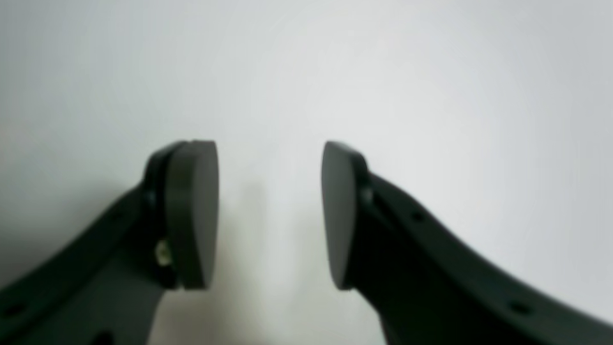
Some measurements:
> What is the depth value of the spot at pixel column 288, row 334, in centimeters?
18.2 centimeters.
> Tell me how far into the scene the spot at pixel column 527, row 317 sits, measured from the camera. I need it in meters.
0.054 meters.
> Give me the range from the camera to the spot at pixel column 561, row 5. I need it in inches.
10.9 inches.
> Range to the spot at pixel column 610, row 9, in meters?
0.279 meters.
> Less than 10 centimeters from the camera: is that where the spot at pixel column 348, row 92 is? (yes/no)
No.
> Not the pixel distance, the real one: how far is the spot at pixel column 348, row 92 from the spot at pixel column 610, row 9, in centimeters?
20.4 centimeters.
